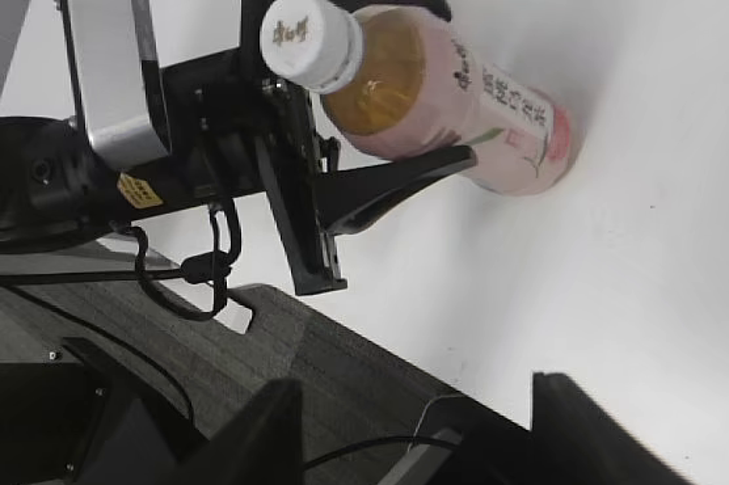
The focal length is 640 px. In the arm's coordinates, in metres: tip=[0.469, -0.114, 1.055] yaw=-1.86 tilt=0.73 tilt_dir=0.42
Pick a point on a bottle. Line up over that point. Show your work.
Bottle: pixel (453, 93)
Going straight down, the gripper lands at: (657, 378)
Offset right in the image ≈ -0.059 m
Offset up in the image ≈ 0.129 m
Image right, in the arm's axes = (cos(yaw), sin(yaw)) = (cos(-1.86), sin(-1.86)) = (-0.285, -0.958)
Image up, in the arm's axes = (-sin(yaw), cos(yaw)) = (0.958, -0.285)
Move = offset right × image right + offset up × image up = -0.059 × (-0.285, -0.958) + 0.129 × (0.958, -0.285) = (0.140, 0.020) m
Goal = tip + move = (0.469, -0.114) + (0.140, 0.020) = (0.609, -0.094) m
Distance to move = √(0.140² + 0.020²) = 0.141 m
Lined up before moving (within 0.02 m)? 0.141 ≥ 0.02, so no
